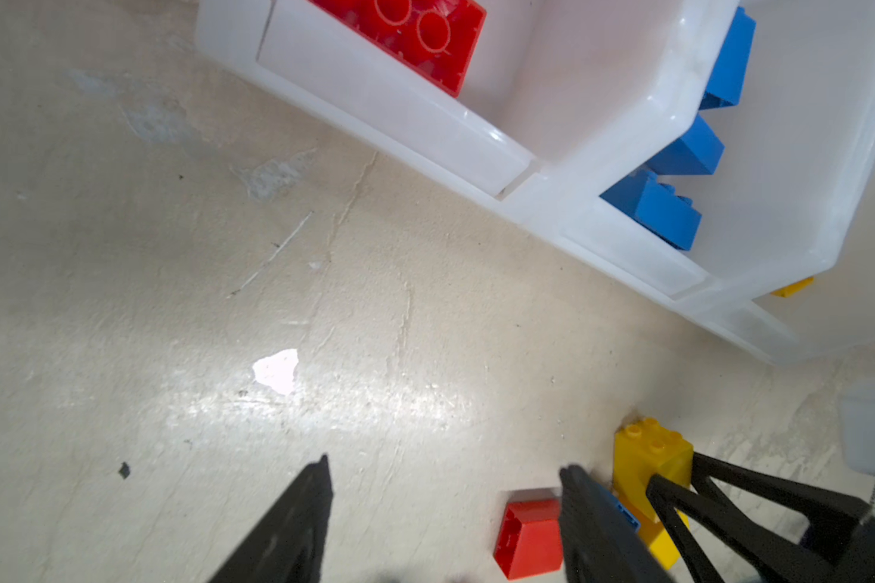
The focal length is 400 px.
- Looking from the camera, where would a wedge on the small red lego seen at (527, 552) stop it from drifting sideways into the blue lego seen at (726, 80), right or left? Format: JSON
- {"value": "right"}
- If this photo were flipped vertically, would the blue brick seen at (690, 157) appear on the right or left side of the gripper? Format: JSON
- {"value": "right"}
- To carry the small red lego seen at (527, 552) over to the blue brick seen at (690, 157), should the arm head toward the left side of the frame? Format: JSON
- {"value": "no"}
